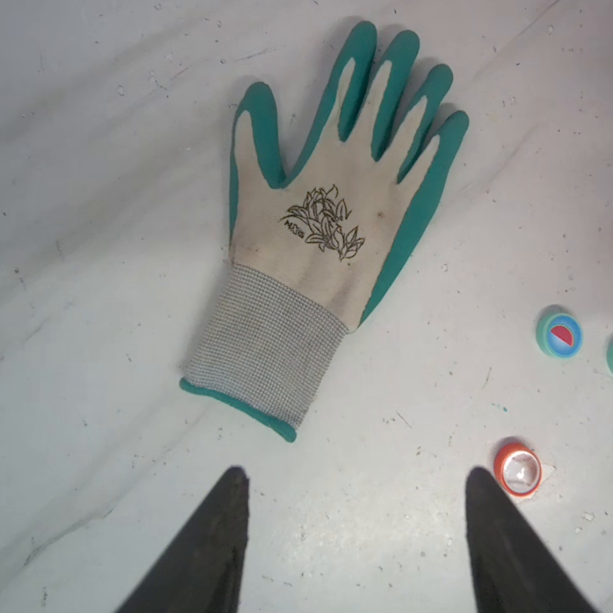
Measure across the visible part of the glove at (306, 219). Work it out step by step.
True size ≈ 21.5 cm
Endpoints: (218, 399), (396, 36)
Size in pixels = sqrt((396 - 218)^2 + (399 - 36)^2) = 404 px
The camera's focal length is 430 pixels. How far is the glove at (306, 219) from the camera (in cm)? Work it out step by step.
Depth = focal length * true size / size in pixels = 430 * 21.5 / 404 = 22.9 cm
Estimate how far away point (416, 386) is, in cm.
25.5
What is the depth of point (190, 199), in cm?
25.0
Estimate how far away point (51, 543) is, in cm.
22.9
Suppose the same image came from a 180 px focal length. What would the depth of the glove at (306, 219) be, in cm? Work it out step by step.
Depth = focal length * true size / size in pixels = 180 * 21.5 / 404 = 9.6 cm
